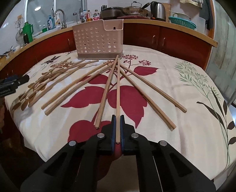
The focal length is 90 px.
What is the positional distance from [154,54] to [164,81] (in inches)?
8.42

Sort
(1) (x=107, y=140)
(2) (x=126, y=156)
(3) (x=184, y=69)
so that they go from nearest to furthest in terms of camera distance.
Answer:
1. (1) (x=107, y=140)
2. (2) (x=126, y=156)
3. (3) (x=184, y=69)

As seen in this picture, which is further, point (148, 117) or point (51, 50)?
point (51, 50)

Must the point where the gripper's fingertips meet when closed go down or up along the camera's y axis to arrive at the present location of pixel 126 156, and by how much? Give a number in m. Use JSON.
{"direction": "down", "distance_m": 0.038}

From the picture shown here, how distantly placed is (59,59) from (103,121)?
430 mm

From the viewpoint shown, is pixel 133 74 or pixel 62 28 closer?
pixel 133 74

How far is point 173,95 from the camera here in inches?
6.55

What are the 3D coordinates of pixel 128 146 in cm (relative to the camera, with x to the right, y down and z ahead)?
(0.8, 4.0, 6.2)

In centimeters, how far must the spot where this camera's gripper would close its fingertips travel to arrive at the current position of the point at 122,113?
1.5

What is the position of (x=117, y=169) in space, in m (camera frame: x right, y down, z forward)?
(-0.001, 0.086, 0.080)

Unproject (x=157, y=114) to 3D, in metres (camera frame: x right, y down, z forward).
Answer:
(0.064, 0.032, 0.135)

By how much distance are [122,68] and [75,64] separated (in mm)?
173

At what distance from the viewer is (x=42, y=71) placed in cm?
29.0

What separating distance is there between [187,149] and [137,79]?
17.6 cm

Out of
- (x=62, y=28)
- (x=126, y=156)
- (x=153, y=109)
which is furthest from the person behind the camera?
(x=62, y=28)

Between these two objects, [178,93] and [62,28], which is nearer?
[178,93]

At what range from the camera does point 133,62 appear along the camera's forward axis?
281mm

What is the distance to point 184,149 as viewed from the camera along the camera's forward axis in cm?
8.6

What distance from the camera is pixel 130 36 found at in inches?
26.66

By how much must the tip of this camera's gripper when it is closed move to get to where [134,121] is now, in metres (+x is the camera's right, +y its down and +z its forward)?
(0.023, 0.002, 0.000)

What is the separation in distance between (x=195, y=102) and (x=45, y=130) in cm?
30.0

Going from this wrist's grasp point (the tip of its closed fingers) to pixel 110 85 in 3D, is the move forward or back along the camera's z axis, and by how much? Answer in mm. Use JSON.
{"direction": "forward", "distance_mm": 62}

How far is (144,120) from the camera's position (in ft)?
0.43

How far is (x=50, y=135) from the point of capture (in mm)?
105

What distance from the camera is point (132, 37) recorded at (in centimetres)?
66.4

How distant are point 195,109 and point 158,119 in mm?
95

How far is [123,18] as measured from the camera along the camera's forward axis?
0.69 m
